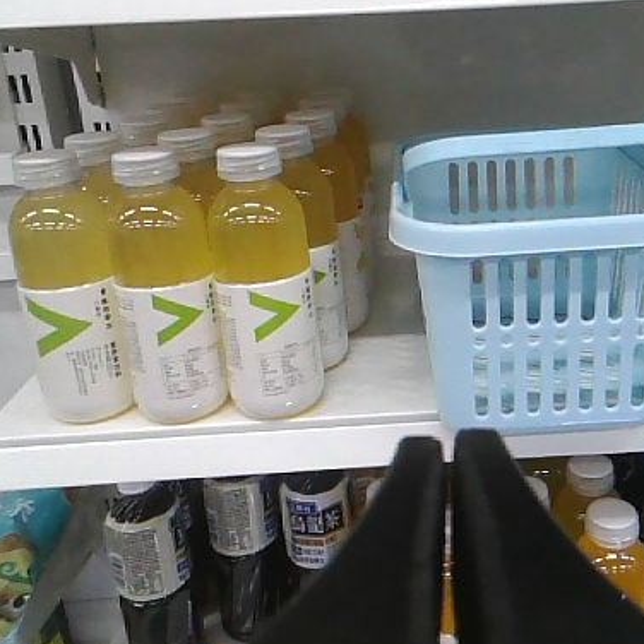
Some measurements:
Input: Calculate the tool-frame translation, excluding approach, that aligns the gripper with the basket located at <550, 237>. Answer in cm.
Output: right: 6.5cm, down: 7.9cm
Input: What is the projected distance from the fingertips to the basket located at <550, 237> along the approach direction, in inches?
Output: roughly 13.6in
